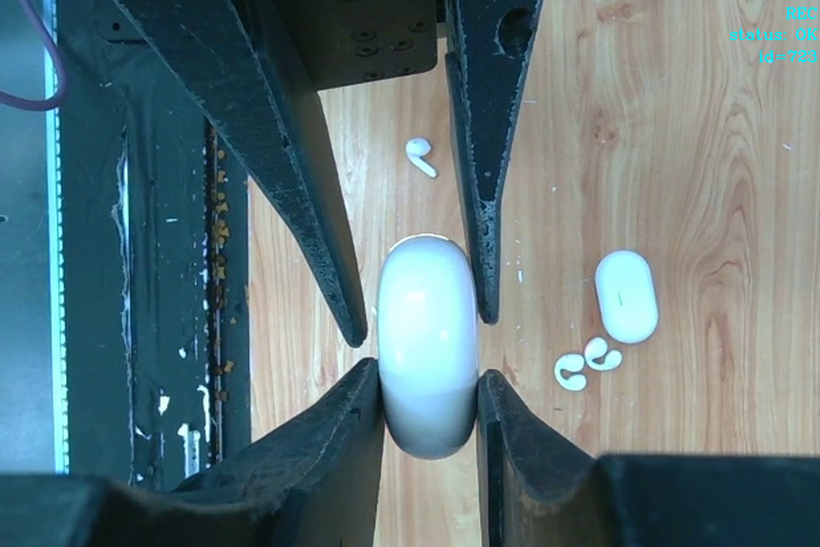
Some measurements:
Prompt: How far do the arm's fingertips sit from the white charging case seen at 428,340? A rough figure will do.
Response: Approximately 3 cm.

